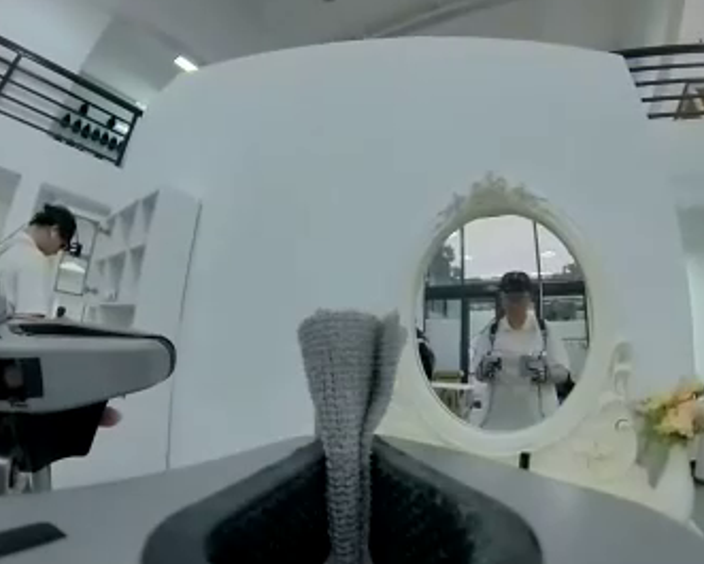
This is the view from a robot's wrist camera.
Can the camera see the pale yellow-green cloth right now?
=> No
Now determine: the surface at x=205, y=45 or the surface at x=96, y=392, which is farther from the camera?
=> The surface at x=205, y=45
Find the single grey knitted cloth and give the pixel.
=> x=347, y=388
